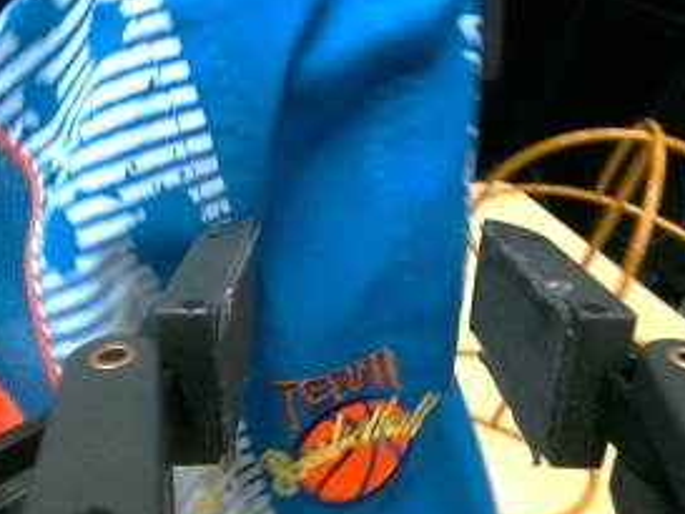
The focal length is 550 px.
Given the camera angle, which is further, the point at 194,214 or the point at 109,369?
the point at 194,214

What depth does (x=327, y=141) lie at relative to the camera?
131 millimetres

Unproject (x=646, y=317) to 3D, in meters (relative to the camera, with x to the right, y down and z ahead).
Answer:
(0.322, 0.064, 0.599)

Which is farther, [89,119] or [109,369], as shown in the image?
[89,119]

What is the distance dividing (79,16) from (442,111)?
0.280 ft

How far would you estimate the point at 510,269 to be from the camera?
92 millimetres

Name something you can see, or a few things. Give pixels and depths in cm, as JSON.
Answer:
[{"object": "cloth", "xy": [334, 191], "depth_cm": 13.3}]

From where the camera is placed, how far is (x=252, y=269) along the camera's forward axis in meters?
0.093

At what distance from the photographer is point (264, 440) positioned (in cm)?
13.4

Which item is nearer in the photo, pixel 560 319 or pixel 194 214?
pixel 560 319

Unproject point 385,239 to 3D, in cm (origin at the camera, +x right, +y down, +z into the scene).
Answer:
(1.0, -0.4, 13.4)

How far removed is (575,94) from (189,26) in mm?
1581

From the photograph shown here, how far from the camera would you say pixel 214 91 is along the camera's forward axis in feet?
0.381

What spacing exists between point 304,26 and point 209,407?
0.086 metres

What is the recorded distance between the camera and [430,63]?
12.8cm

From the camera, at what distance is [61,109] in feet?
0.392

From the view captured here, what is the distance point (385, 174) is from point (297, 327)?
4.3 cm

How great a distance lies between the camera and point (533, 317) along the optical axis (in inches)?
3.31
